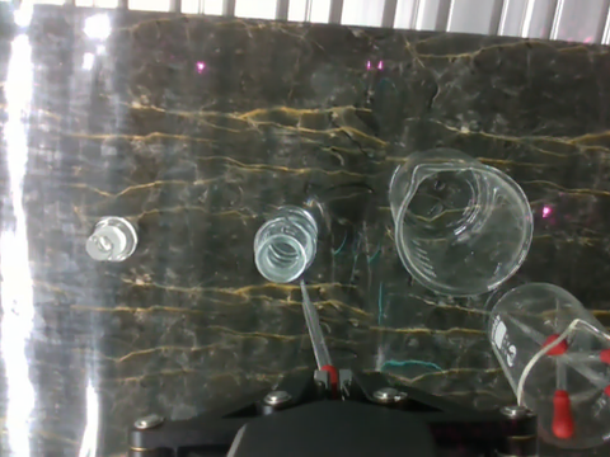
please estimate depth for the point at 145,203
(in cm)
Maybe 46.9 cm.
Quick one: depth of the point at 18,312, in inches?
That's 19.8 in.
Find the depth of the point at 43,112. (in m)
About 0.455 m from the camera.
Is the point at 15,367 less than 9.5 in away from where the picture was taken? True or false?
false
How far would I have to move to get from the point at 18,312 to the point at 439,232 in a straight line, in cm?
Around 35.7 cm, point to point.
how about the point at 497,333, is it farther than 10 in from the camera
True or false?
true
